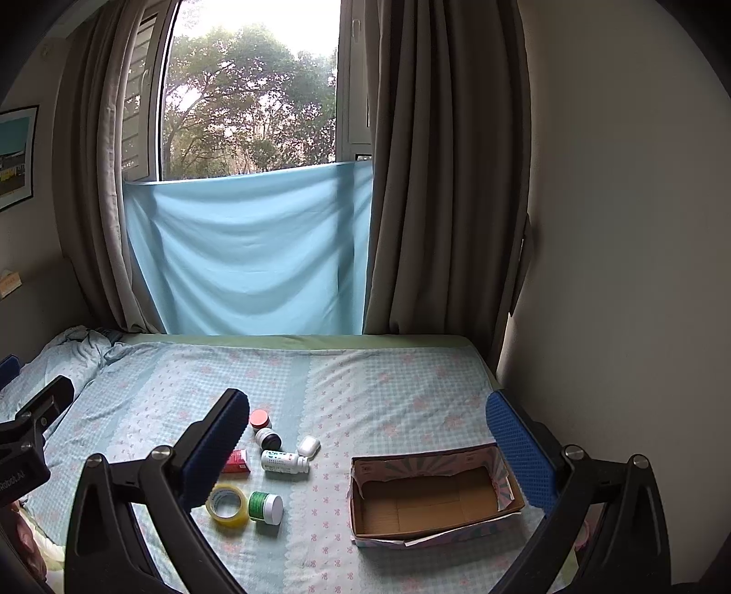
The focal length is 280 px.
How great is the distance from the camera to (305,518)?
0.457 meters

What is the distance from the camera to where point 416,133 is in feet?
2.388

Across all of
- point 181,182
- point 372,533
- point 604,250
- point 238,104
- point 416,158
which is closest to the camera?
point 372,533

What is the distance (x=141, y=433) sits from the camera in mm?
565

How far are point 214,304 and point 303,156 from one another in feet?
2.576

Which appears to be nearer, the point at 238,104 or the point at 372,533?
the point at 372,533

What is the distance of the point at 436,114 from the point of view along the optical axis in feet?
2.341

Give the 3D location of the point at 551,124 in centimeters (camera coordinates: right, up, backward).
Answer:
(58.2, 58.9, -58.4)

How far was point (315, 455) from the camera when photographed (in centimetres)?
60.3

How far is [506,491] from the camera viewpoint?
42.6 centimetres

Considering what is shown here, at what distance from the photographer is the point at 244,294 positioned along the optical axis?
119.1 cm

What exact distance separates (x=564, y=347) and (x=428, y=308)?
527 mm

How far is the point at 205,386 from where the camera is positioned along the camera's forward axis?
775 mm

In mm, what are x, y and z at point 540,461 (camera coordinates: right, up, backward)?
(56, -49, -68)

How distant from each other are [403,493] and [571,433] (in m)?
0.518

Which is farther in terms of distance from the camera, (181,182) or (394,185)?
(181,182)

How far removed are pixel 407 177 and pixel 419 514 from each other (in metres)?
0.912
